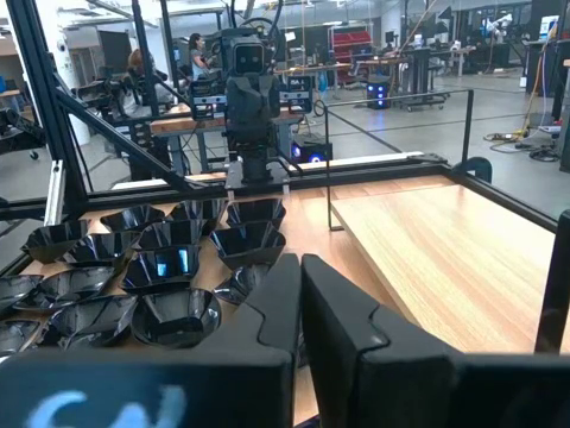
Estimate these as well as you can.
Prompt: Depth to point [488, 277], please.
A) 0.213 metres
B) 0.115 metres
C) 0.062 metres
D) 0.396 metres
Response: D

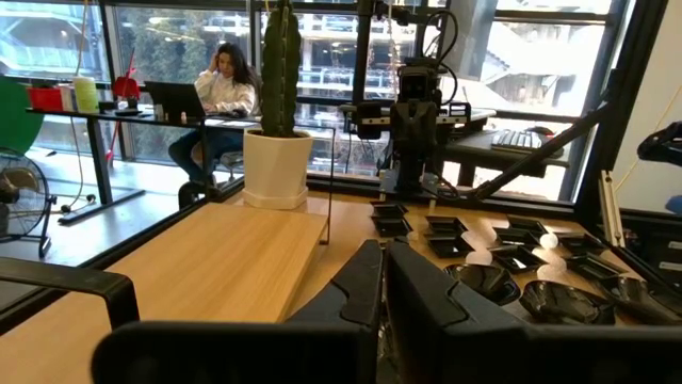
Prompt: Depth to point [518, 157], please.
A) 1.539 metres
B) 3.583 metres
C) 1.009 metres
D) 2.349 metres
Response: C

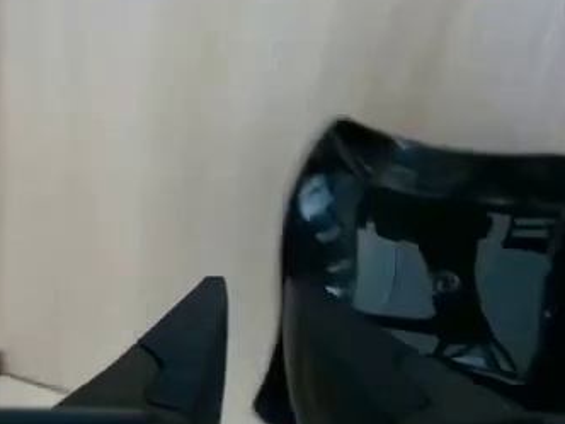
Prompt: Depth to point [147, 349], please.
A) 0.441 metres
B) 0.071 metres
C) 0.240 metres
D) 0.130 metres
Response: B

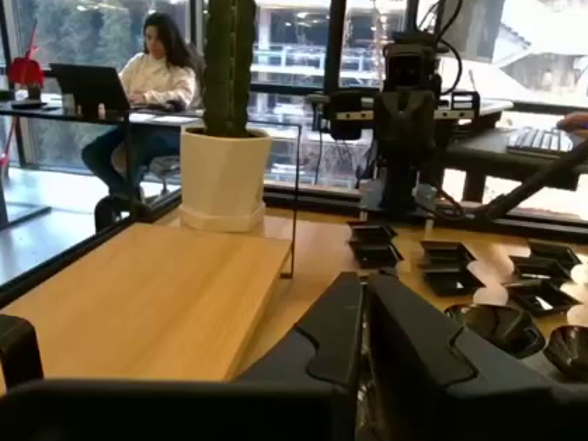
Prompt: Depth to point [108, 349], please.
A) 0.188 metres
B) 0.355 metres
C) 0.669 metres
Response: B

